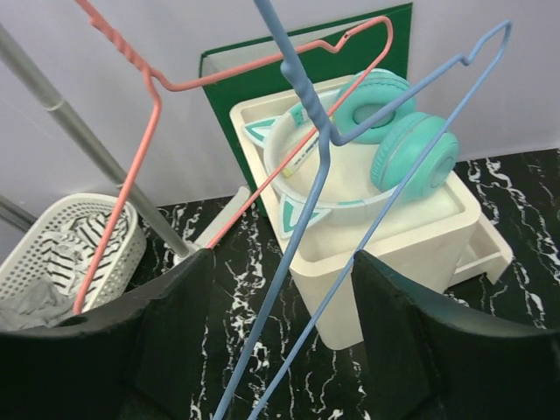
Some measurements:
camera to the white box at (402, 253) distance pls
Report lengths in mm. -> 316 mm
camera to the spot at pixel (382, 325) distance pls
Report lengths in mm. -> 103 mm
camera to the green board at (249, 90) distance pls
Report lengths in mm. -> 450 mm
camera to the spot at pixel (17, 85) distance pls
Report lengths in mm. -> 502 mm
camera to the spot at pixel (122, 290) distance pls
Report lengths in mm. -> 646 mm
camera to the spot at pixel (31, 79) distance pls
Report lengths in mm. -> 316 mm
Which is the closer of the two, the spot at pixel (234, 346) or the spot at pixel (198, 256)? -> the spot at pixel (198, 256)
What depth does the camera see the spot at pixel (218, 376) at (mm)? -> 535 mm
